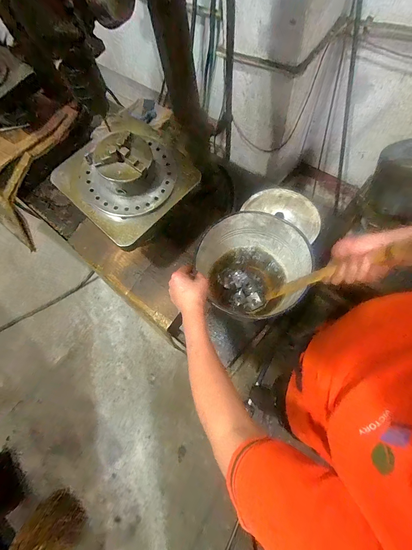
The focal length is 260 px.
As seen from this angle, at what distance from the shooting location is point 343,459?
8.35 inches

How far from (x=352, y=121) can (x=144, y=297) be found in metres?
1.220

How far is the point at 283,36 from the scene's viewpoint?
875 millimetres

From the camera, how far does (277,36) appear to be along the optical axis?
88.6 centimetres

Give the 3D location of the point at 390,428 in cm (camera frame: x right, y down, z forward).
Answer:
(14.7, 12.2, 20.3)

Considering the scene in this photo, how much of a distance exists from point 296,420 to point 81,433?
1.258 meters

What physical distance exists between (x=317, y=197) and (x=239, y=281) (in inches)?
49.96

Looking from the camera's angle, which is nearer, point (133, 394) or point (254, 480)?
point (254, 480)

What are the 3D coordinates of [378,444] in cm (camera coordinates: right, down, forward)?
(13.6, 13.3, 20.2)

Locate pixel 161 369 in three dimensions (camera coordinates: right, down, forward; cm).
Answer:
(-23.9, 50.5, 136.4)

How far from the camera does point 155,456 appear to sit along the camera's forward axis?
1.226 m

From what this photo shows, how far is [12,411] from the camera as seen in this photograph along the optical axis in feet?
4.565

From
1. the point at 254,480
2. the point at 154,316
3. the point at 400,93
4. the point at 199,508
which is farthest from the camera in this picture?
the point at 199,508

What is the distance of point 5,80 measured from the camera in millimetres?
890

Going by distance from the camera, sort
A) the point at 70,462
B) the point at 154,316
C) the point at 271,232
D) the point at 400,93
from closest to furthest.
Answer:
the point at 271,232
the point at 154,316
the point at 400,93
the point at 70,462

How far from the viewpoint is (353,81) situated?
103.6 centimetres

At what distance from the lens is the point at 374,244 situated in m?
0.400

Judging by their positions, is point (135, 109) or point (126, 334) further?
point (126, 334)

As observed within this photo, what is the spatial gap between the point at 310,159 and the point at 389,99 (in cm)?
46.3

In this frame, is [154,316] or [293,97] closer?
[154,316]

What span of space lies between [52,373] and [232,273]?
1.330 meters

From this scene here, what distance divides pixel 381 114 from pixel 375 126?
0.054 metres

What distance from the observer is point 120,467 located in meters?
1.216
